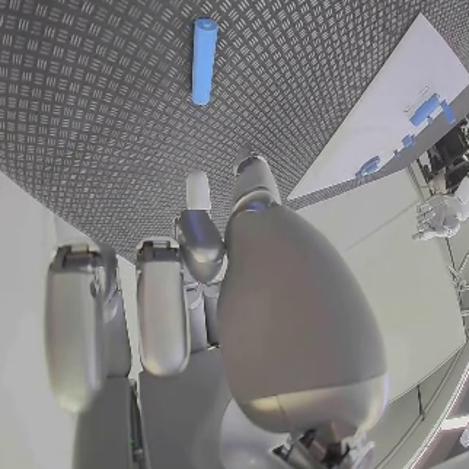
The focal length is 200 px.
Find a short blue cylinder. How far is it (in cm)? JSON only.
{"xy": [206, 29], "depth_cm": 9.1}
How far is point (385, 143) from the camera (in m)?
0.371
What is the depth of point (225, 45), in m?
0.116
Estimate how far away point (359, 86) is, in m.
0.194
